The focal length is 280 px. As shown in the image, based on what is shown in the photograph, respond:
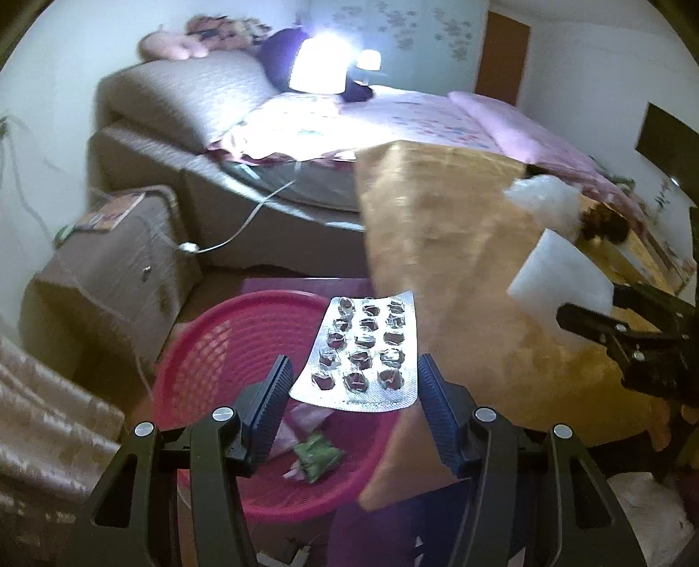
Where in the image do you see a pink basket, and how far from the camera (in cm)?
[226, 354], 26.8 cm

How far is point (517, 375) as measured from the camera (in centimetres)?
15.6

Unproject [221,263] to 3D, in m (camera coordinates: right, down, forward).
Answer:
(-0.487, -0.078, 0.983)

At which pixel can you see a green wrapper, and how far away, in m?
(319, 456), 0.279 m

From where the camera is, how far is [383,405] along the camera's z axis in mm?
102

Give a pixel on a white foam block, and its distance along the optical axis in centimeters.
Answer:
[558,273], 15.6 centimeters

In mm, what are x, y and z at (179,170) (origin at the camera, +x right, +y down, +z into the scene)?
(-521, -352, 691)

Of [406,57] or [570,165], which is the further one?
[406,57]

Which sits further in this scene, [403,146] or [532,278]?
[403,146]

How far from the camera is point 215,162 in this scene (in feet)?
2.497

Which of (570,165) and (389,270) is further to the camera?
(570,165)

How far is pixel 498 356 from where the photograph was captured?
6.55 inches

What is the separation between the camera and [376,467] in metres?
0.159

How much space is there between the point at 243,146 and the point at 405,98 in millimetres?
1345

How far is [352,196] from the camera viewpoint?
2.677 ft

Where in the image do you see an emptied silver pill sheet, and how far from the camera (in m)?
[364,352], 0.120 m

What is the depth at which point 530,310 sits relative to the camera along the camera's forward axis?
0.174 metres

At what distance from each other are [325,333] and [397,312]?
0.121 feet

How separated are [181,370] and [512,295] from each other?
0.947ft

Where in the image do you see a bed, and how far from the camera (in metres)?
(420,111), 1.289 metres

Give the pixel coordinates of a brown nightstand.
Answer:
[109, 264]

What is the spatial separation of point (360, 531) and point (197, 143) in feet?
3.366

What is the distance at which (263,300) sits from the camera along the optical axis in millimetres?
261
